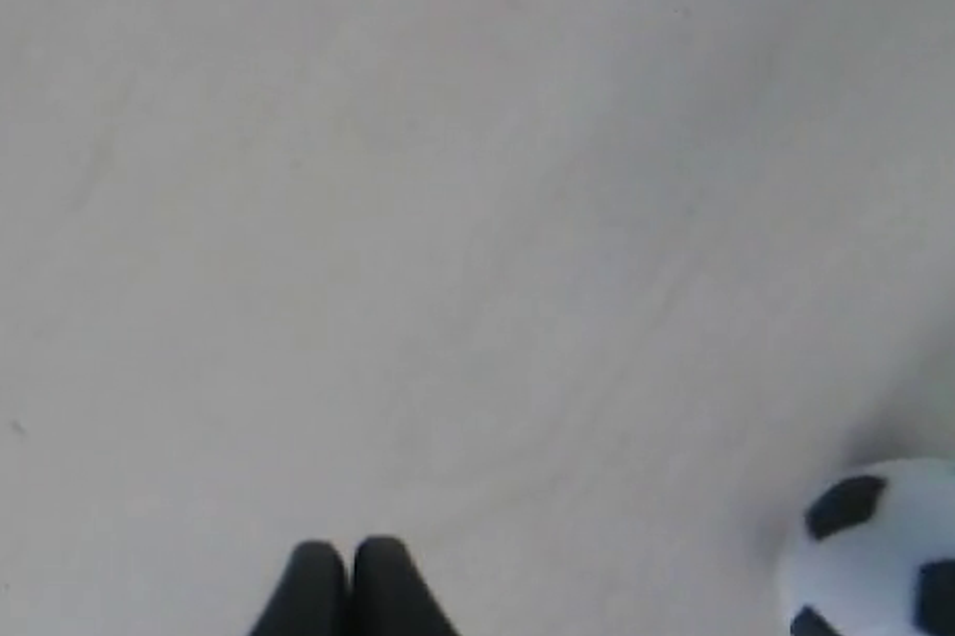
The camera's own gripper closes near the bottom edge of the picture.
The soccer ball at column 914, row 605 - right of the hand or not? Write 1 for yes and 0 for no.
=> 1
